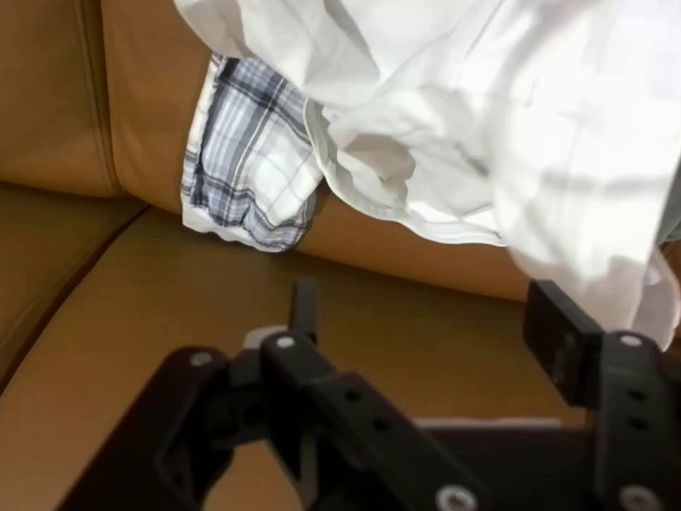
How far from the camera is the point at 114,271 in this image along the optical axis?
21.70 inches

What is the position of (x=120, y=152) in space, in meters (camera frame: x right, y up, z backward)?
(-0.243, 0.114, -0.569)

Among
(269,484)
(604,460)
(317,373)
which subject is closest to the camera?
(604,460)

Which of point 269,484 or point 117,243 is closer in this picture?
point 269,484

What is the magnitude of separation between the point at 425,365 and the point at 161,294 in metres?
0.282

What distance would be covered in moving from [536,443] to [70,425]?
0.448 metres

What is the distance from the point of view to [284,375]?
10.8 cm

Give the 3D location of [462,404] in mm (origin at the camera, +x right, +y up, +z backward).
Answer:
(116, -143, -502)

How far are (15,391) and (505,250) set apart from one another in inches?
18.83

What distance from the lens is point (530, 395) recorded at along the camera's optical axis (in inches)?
20.67

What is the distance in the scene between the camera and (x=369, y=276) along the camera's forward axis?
0.601 m

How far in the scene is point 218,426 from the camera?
0.366ft

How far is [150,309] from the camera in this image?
0.525 m

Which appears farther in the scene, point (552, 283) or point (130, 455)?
point (552, 283)

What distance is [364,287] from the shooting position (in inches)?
23.10

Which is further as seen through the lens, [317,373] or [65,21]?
[65,21]

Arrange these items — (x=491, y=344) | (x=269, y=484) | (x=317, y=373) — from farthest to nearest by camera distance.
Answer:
(x=491, y=344)
(x=269, y=484)
(x=317, y=373)

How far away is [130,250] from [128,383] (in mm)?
169

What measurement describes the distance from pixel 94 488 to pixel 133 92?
0.510 m

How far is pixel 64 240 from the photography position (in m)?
0.572

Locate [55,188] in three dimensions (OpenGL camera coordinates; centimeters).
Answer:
(-34.1, 8.0, -61.7)

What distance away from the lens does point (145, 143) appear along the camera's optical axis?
1.806 feet

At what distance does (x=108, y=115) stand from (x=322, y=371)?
52.6 centimetres
